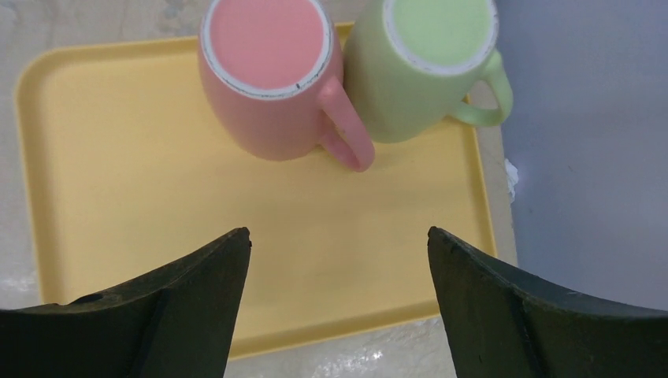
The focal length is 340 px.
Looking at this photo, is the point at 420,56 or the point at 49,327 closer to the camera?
the point at 49,327

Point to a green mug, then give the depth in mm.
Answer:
(425, 71), 159 mm

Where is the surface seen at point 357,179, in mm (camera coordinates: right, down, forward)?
(13, -11, 256)

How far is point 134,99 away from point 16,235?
0.387 ft

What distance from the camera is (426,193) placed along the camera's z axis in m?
0.262

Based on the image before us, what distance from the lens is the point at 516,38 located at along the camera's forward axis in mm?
291

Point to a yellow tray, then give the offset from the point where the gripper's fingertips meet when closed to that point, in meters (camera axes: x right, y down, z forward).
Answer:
[118,173], offset (-0.151, -0.040, 0.085)

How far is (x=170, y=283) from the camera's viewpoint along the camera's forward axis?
85 mm

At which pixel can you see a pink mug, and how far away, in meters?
[268,79], 0.148 meters

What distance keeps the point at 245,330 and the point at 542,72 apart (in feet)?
0.986

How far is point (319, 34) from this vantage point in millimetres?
153

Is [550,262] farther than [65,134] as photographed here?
Yes

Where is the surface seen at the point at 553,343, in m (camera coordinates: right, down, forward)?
(0.040, 0.028, 0.063)

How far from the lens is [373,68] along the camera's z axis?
177mm

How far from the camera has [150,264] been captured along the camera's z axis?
23.3cm

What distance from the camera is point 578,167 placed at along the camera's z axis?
0.819ft

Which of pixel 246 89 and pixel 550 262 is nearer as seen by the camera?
pixel 246 89

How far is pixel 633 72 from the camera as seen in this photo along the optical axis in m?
0.205

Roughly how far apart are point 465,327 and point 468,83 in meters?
0.119

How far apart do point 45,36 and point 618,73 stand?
382 mm
